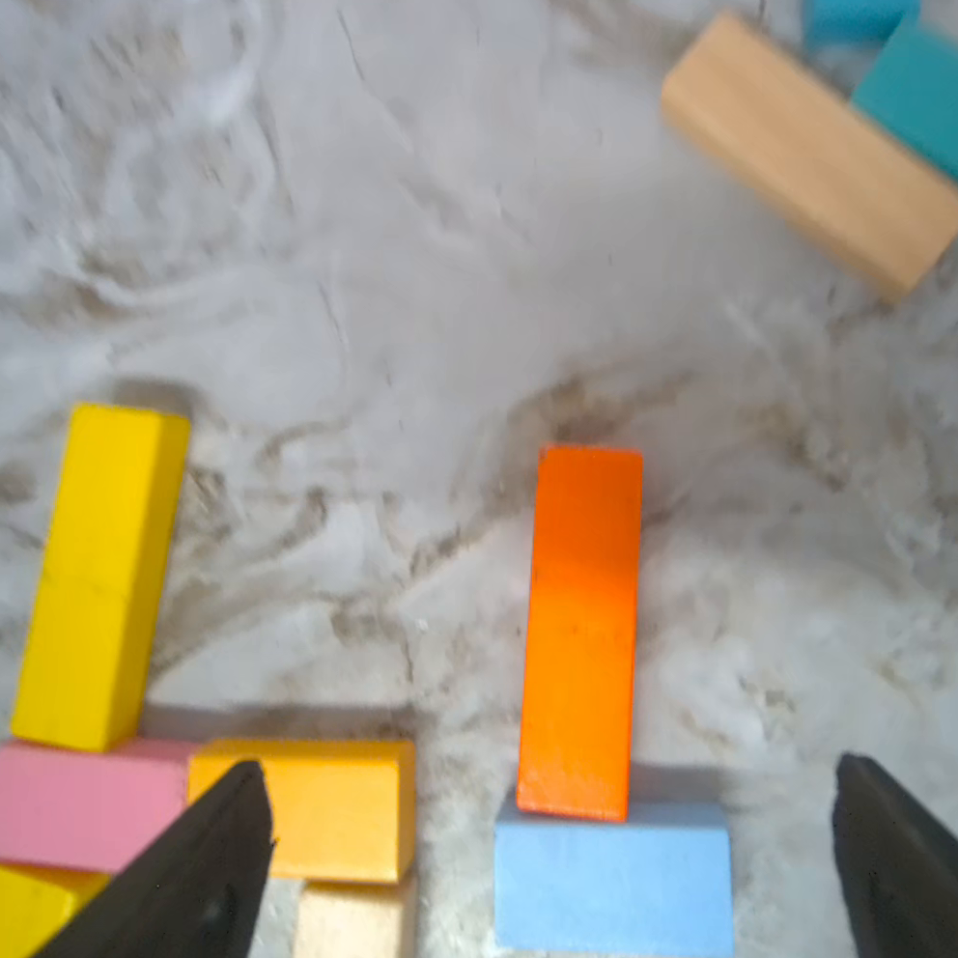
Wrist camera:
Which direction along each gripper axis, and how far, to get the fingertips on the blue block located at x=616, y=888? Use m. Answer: You'd move 0.014 m to the right, 0.082 m down and 0.035 m forward.
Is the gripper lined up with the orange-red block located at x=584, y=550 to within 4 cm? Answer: yes
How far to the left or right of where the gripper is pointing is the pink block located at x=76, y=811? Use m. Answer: Just about 0.133 m to the left.
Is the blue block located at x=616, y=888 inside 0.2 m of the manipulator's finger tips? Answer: yes
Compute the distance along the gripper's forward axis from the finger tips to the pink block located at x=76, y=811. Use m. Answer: Close to 0.052 m.
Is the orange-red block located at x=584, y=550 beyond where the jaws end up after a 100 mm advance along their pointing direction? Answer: no
